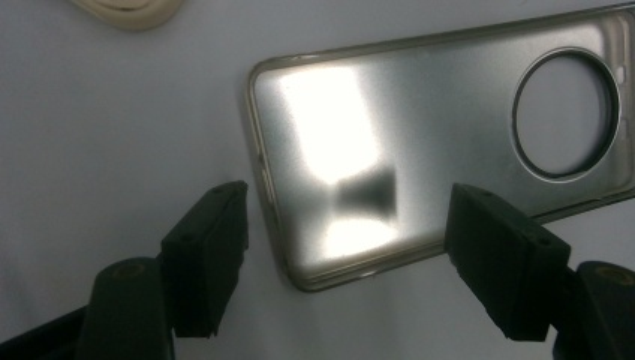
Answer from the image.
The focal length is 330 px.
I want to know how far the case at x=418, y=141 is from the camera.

131 millimetres

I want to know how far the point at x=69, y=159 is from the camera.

102 millimetres

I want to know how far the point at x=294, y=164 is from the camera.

120 millimetres

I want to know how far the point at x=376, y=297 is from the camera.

135 millimetres

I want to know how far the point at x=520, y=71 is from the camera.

138 millimetres

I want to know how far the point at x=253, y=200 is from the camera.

118 millimetres

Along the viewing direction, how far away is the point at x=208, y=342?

120 millimetres

